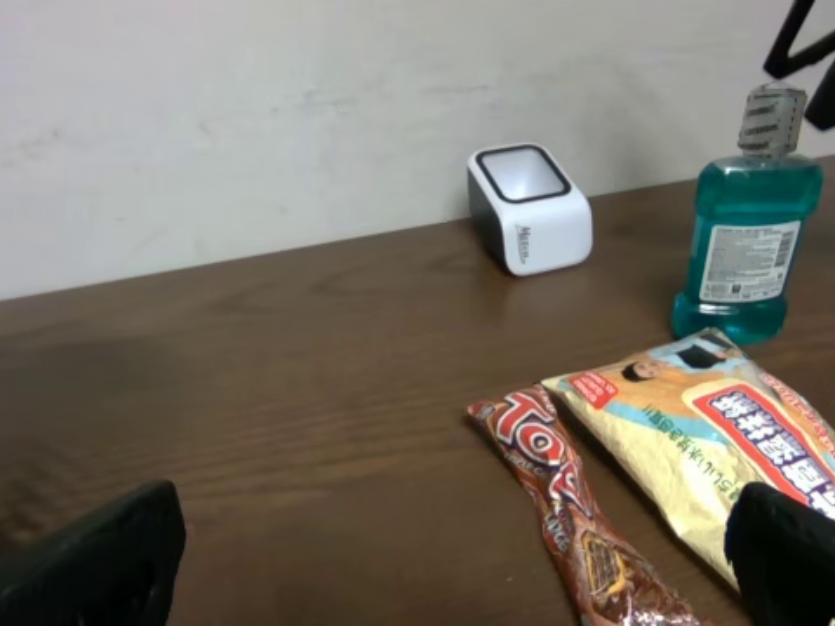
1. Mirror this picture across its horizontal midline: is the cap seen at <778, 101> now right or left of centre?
right
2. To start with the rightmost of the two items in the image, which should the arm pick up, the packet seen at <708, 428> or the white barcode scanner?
the packet
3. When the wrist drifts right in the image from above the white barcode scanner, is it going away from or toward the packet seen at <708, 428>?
toward
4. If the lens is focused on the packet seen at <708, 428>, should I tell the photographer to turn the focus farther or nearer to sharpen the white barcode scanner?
farther
